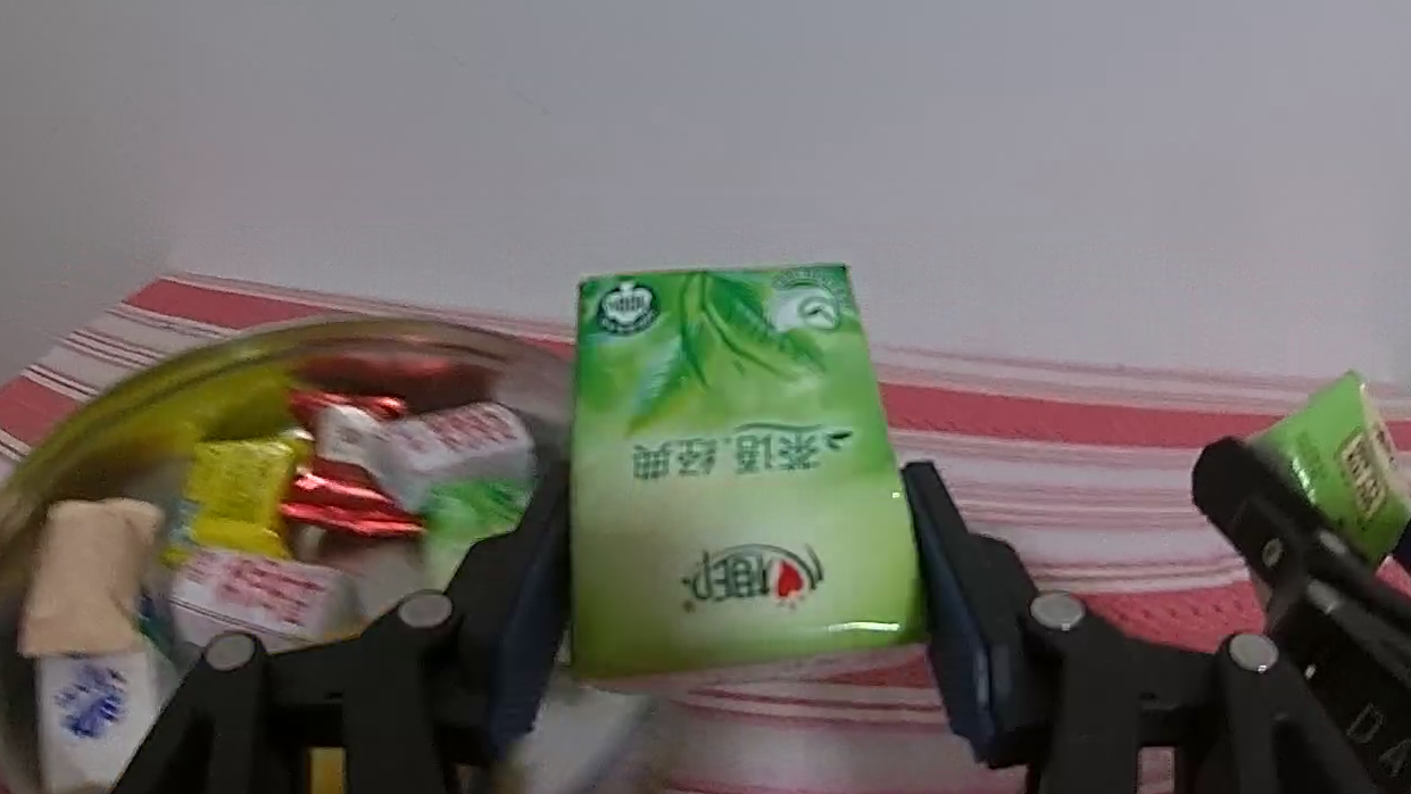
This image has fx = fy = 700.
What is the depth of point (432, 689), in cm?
6.5
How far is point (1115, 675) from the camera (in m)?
0.063
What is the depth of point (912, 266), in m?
0.482
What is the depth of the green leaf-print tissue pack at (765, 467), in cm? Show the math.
Real span ≈ 4.9 cm
Edges: (570, 481), (895, 458)
Span in the image = √((895 - 570)² + (481 - 458)²) = 326 px
Distance = focal length × real span / span in the image = 700 × 4.9 / 326 = 10.5 cm
